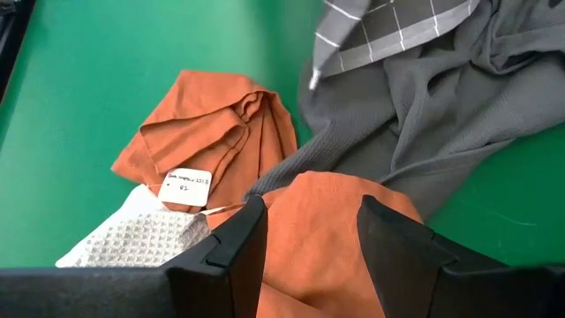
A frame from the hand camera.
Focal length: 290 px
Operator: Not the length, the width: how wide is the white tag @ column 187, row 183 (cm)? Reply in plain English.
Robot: The white tag @ column 187, row 183 is roughly 5.0 centimetres across.
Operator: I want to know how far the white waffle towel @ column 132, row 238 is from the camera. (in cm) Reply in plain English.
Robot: From where the picture was taken, the white waffle towel @ column 132, row 238 is about 26.2 centimetres away.
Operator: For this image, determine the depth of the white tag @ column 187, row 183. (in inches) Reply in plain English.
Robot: The estimated depth of the white tag @ column 187, row 183 from the camera is 11.2 inches.
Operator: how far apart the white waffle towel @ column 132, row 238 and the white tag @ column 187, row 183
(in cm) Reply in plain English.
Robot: The Euclidean distance from the white waffle towel @ column 132, row 238 to the white tag @ column 187, row 183 measures 7.0 centimetres.
